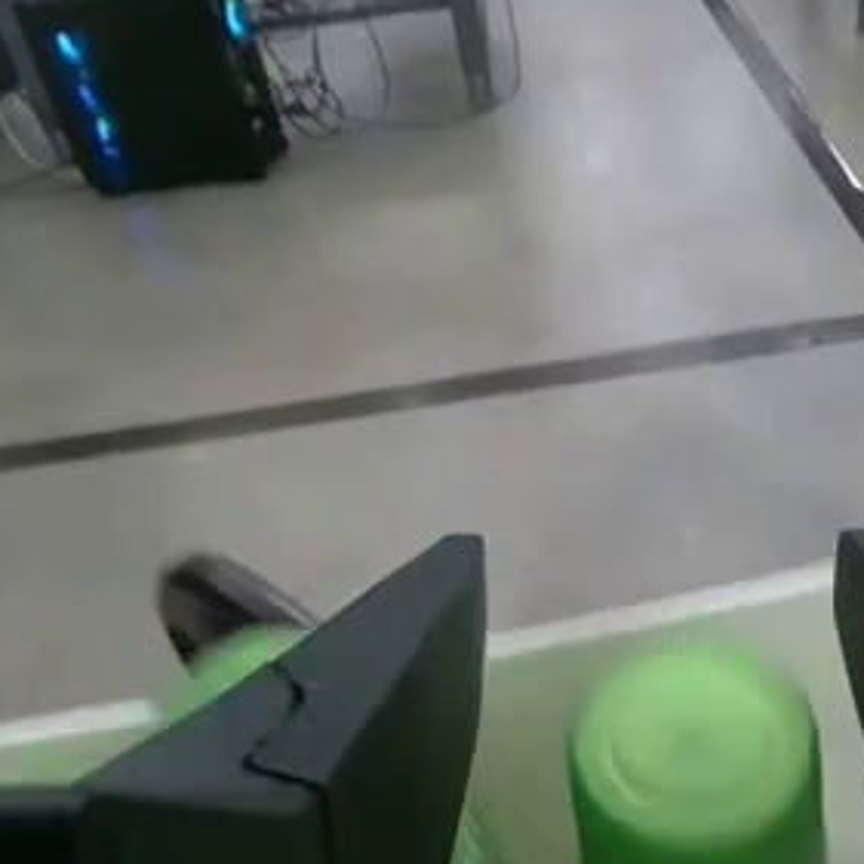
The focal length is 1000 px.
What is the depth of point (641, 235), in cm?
211.4
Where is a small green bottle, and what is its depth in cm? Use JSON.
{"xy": [696, 751], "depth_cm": 9.5}
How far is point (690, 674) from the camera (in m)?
0.103
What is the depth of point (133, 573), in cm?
147.0
